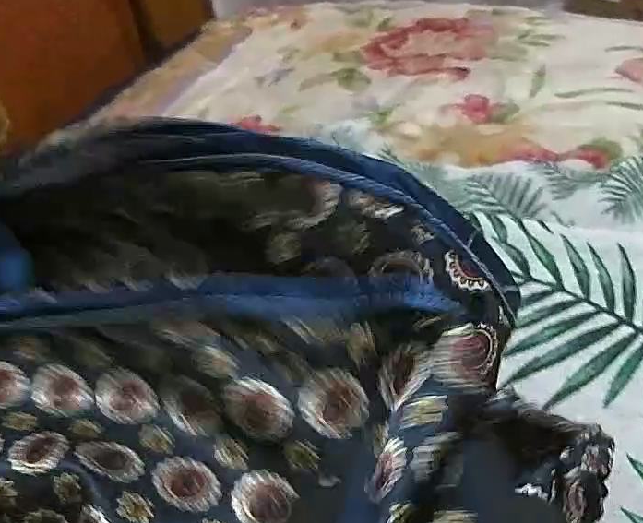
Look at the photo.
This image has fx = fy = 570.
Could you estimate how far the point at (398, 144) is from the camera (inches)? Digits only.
30.9
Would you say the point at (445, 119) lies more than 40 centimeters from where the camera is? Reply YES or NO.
YES
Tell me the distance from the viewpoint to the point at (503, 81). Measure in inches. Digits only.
34.8
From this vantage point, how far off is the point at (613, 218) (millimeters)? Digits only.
507
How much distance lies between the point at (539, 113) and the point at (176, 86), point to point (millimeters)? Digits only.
713
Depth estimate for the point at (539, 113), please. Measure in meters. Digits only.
0.788
